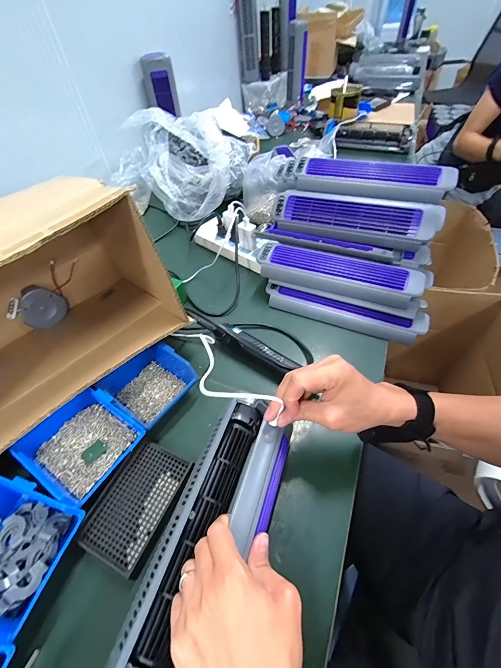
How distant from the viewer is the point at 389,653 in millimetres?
374

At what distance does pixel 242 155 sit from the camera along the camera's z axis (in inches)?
34.62

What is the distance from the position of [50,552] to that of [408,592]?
0.45 meters

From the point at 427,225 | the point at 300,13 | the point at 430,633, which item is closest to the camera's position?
the point at 430,633

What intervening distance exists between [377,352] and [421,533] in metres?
0.29

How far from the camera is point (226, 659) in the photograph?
0.22 meters

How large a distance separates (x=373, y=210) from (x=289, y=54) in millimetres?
1320

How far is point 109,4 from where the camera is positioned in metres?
1.53

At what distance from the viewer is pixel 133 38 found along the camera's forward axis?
1.63m

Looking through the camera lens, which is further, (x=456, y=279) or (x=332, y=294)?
(x=456, y=279)

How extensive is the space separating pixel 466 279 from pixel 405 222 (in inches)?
60.55

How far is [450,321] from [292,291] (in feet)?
2.35

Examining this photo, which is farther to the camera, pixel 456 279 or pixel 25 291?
pixel 456 279

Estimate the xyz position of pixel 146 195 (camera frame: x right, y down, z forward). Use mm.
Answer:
(-328, -435, 943)

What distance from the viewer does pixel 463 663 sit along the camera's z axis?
0.31 metres

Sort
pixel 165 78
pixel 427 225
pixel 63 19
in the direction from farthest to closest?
pixel 63 19
pixel 165 78
pixel 427 225

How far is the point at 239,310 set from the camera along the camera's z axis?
62.0 cm

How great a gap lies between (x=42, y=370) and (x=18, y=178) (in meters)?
0.51

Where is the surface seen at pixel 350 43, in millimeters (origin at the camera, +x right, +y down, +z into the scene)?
(558, -1626, 1682)

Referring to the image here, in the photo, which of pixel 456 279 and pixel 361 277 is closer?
pixel 361 277

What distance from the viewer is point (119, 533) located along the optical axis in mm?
367

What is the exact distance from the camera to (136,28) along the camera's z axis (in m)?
1.59

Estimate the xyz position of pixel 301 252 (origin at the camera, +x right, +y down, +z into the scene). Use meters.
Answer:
(0.101, -0.162, 0.593)
